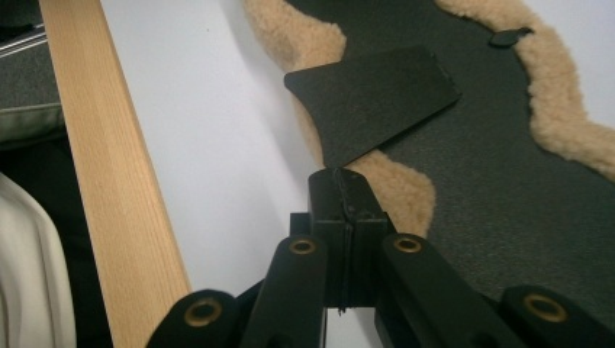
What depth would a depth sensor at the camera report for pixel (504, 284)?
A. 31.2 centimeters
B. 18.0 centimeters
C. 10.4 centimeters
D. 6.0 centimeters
C. 10.4 centimeters

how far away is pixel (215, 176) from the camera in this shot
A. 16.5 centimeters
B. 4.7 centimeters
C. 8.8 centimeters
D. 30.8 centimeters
A. 16.5 centimeters

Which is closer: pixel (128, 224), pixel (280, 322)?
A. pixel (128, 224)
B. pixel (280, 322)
B. pixel (280, 322)

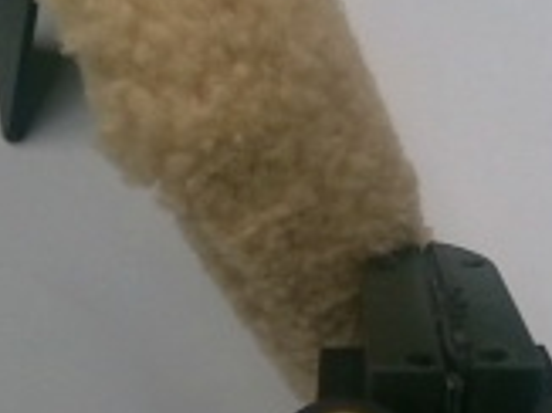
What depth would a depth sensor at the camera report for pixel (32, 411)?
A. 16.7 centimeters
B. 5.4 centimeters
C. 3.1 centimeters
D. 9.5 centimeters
A. 16.7 centimeters

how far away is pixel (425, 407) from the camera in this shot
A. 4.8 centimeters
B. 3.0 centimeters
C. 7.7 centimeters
C. 7.7 centimeters

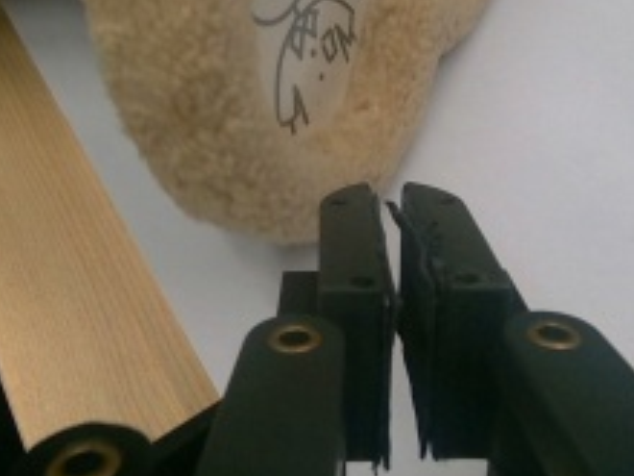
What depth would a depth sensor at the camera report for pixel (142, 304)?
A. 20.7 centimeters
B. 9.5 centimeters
A. 20.7 centimeters

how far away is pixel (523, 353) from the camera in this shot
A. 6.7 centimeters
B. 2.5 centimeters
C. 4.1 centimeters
A. 6.7 centimeters

